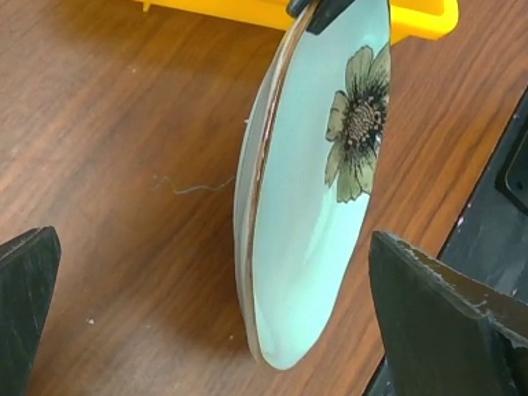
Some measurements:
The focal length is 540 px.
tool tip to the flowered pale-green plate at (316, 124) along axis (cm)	8.6
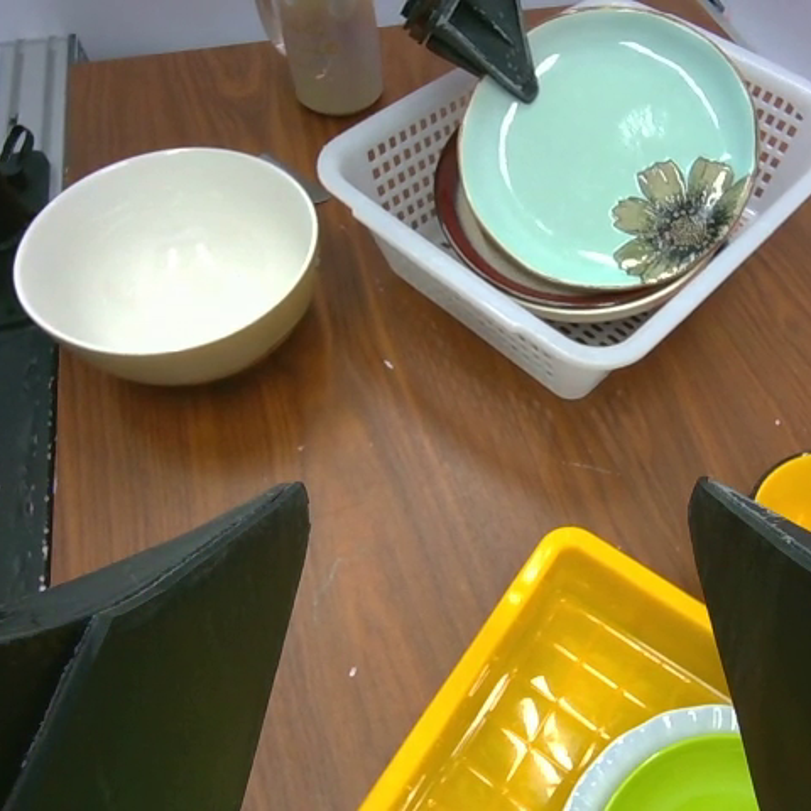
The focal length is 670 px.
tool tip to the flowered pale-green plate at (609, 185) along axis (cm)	33.0
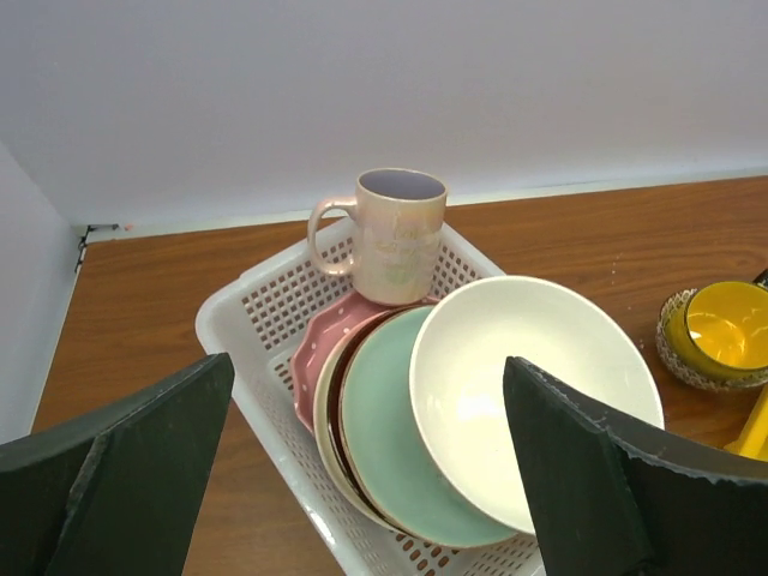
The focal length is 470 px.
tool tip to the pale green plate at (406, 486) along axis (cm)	4.4
